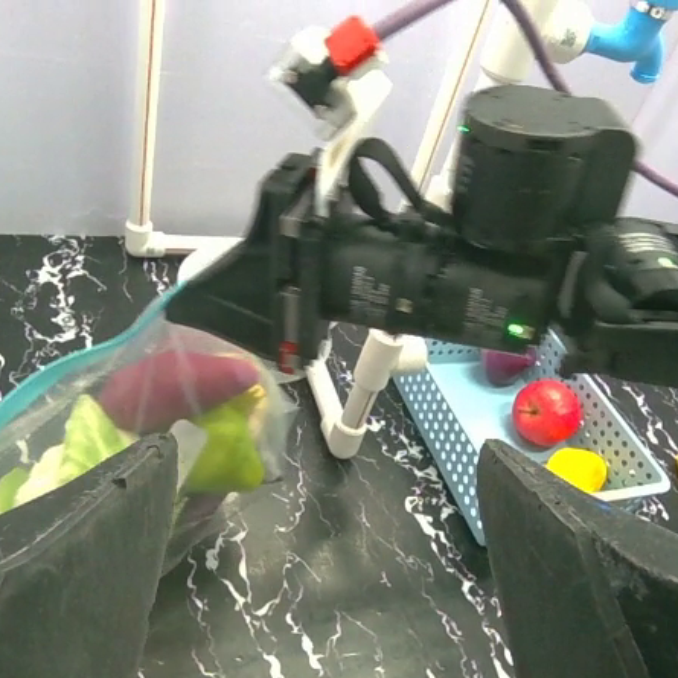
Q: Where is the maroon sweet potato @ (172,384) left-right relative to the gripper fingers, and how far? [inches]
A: 3.8 inches to the left to line up with the maroon sweet potato @ (172,384).
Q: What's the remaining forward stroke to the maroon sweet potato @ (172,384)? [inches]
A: Around 6.6 inches forward.
